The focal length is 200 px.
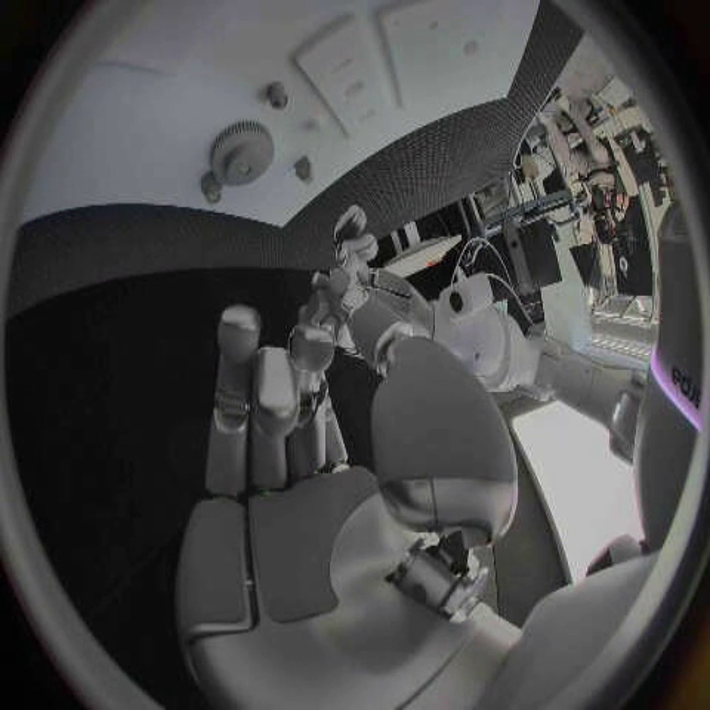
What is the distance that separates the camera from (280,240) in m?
0.35

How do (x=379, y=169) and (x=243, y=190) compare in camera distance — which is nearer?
(x=243, y=190)

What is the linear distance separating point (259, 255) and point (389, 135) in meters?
0.29

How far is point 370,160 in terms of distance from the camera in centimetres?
23.5

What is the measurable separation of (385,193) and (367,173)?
9.3cm

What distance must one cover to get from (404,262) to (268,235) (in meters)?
1.23

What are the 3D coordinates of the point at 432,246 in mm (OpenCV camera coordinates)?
(536, -562, 1146)

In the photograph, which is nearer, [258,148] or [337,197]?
[258,148]

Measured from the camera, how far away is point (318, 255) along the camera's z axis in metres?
0.52

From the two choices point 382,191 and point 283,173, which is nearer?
point 283,173

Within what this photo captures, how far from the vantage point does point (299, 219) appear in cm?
31.2

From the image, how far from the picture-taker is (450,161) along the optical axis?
281 millimetres

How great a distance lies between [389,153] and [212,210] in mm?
247

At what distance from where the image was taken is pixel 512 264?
0.88 m

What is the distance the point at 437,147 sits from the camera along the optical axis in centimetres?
23.3

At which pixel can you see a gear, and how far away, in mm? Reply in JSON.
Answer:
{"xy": [241, 151], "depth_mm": 120}

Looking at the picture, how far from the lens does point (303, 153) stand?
17.4cm

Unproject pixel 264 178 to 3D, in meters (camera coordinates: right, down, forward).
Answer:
(-0.098, -0.163, 0.181)
